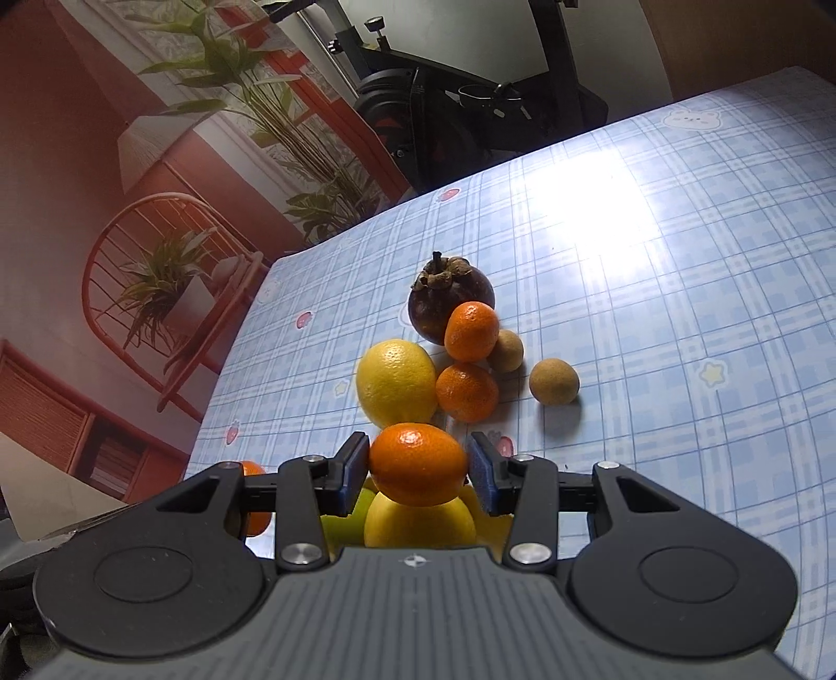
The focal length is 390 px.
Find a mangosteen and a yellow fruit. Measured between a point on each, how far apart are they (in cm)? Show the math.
Mangosteen: pixel (448, 282), depth: about 25.5 cm
Yellow fruit: pixel (396, 374), depth: about 24.4 cm
Difference in the image plane: about 6.8 cm
Depth difference = 25.5 - 24.4 = 1.1 cm
Straight-line distance = sqrt(difference in the image plane^2 + depth difference^2) = sqrt(6.8^2 + 1.1^2) = 6.9 cm
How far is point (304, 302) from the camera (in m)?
0.479
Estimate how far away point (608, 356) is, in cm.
22.3
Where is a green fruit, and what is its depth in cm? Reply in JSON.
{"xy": [340, 530], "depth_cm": 19.9}
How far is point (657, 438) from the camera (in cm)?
17.8
